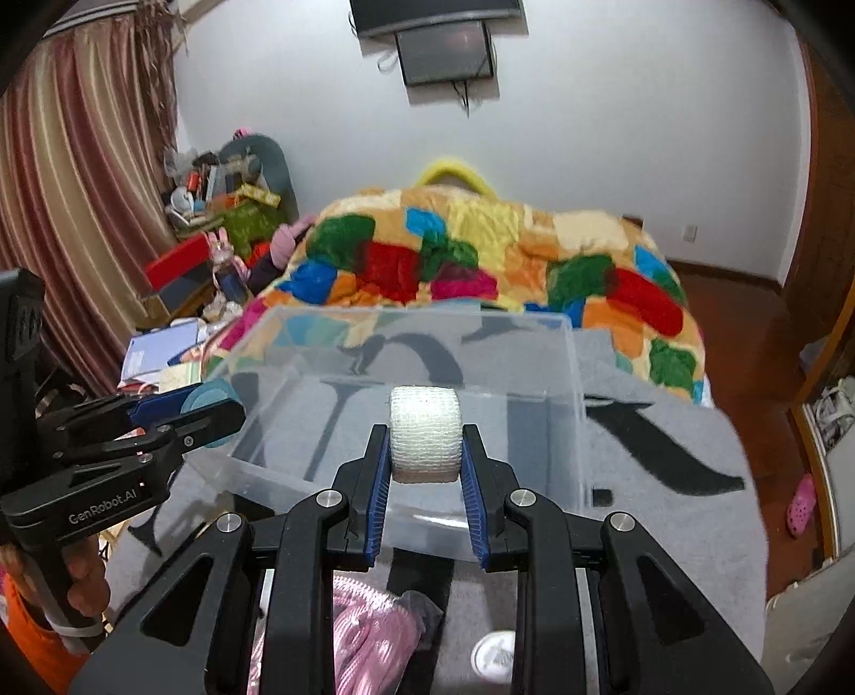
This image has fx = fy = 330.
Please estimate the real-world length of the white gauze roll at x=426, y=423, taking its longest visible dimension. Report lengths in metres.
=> Tip to tip, the white gauze roll at x=426, y=423 measures about 0.036 metres.
